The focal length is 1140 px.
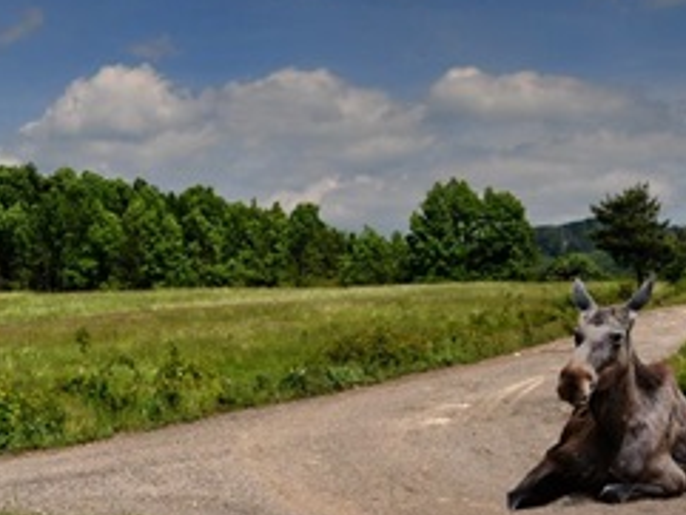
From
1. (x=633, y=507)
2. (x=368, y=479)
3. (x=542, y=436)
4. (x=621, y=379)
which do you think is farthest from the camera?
(x=542, y=436)

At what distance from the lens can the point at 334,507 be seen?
17398 millimetres

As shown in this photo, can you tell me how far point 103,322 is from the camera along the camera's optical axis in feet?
219

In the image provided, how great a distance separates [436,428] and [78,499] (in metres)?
8.31

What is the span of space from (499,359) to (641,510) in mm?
24086

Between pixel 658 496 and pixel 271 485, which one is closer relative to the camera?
pixel 658 496

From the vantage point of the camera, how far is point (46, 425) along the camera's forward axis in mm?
27280

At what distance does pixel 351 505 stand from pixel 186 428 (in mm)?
10557

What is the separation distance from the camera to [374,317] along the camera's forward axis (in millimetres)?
59614

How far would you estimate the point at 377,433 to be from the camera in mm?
24436

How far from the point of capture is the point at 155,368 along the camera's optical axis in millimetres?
39809

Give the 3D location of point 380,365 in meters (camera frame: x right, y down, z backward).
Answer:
(1.24, 3.48, -37.41)

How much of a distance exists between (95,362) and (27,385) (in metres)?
7.03

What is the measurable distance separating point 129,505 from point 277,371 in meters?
17.3

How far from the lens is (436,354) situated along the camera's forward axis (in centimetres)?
3984

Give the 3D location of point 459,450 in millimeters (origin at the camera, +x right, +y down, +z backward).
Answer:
(2231, 3637, -21882)

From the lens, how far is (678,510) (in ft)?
51.4

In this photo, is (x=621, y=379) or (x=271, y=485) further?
(x=271, y=485)

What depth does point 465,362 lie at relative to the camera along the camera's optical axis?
39.5 m

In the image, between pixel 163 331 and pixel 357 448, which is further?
pixel 163 331

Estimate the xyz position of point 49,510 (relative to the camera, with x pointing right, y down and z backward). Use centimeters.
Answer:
(-455, 393, -1864)

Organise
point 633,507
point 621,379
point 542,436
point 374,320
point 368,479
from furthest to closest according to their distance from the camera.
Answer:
point 374,320 → point 542,436 → point 368,479 → point 633,507 → point 621,379

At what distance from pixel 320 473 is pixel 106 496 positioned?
3.58 meters
